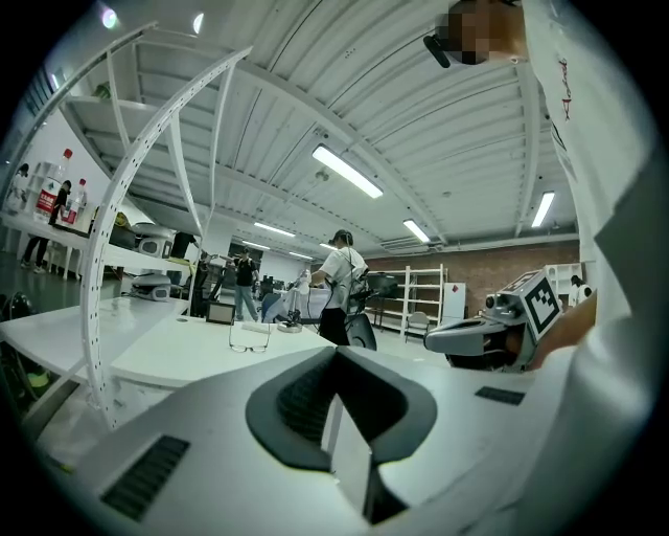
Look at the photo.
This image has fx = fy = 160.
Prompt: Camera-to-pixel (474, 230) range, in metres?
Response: 3.22 m.

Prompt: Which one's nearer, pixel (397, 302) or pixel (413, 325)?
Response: Pixel (413, 325).

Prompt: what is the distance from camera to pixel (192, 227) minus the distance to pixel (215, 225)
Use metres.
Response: -3.05 m.

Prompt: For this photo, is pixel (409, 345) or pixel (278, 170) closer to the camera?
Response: Pixel (278, 170).

